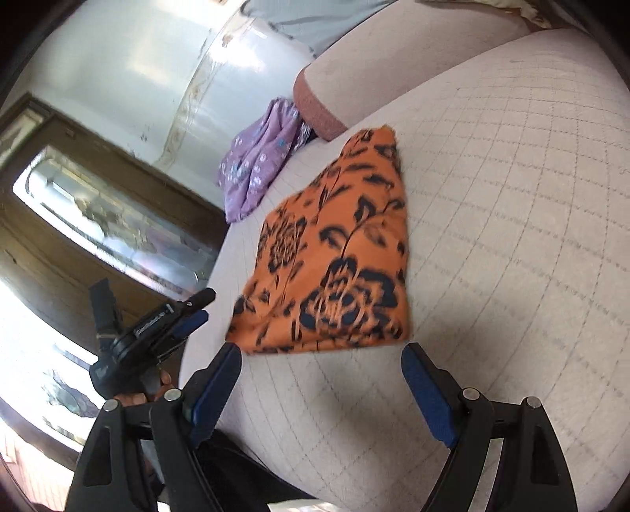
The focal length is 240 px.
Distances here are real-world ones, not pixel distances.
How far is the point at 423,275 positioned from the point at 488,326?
65mm

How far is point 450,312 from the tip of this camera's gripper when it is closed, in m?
0.083

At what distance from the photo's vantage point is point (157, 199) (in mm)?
1038

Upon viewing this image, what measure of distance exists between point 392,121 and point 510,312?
395 mm

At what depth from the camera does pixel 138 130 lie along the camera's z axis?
87.9cm

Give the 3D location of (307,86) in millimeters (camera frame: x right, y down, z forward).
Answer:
(-29, -520, 509)

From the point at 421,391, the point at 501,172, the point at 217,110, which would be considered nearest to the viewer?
the point at 421,391

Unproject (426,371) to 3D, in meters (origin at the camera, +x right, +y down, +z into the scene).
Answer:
(0.040, 0.035, 0.079)

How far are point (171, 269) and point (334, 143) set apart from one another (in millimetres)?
980

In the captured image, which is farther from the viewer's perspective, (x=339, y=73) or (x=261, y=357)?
(x=339, y=73)

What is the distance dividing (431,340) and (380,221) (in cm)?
10.2

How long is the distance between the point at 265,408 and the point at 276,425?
0.094 ft

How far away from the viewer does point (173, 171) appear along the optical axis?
1.099 metres

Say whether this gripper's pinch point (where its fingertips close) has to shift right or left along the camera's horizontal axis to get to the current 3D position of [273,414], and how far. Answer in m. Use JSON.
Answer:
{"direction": "left", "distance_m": 0.045}

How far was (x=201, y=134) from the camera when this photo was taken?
0.937 m

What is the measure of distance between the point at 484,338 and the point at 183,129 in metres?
1.355

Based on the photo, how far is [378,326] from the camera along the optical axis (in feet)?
0.483

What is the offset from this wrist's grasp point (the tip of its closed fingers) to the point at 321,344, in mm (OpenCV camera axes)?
(1, 19, 65)

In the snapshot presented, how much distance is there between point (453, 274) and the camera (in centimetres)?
14.6

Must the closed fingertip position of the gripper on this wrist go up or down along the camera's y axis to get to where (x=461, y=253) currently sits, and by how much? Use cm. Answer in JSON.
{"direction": "up", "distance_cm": 5.3}

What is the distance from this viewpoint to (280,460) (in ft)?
0.545

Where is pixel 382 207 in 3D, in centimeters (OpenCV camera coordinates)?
(5.6, -6.0, 19.9)

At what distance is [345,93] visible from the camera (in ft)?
1.559

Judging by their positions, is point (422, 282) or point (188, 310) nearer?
point (422, 282)

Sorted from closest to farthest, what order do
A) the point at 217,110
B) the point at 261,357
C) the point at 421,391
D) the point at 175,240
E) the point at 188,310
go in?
the point at 421,391 < the point at 188,310 < the point at 261,357 < the point at 217,110 < the point at 175,240

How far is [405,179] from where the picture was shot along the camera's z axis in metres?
0.241

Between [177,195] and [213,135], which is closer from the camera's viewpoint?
[213,135]
